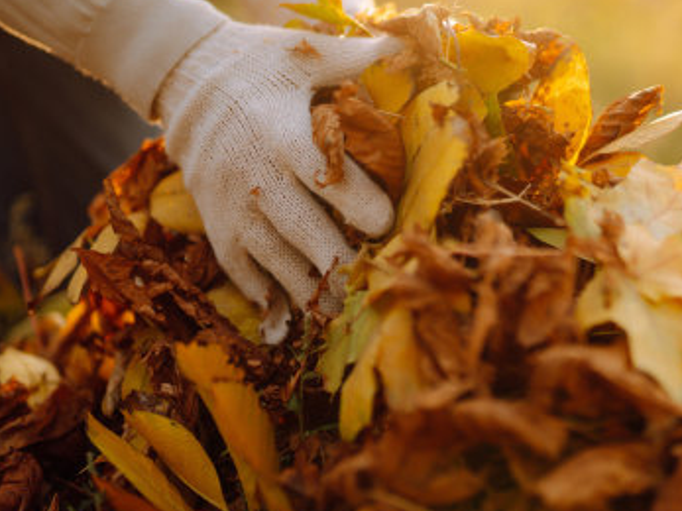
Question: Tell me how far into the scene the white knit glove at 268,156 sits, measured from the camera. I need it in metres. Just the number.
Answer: 0.638

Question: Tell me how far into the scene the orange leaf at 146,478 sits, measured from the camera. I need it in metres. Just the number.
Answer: 0.562

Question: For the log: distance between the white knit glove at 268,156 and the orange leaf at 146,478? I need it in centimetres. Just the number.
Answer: 20.8

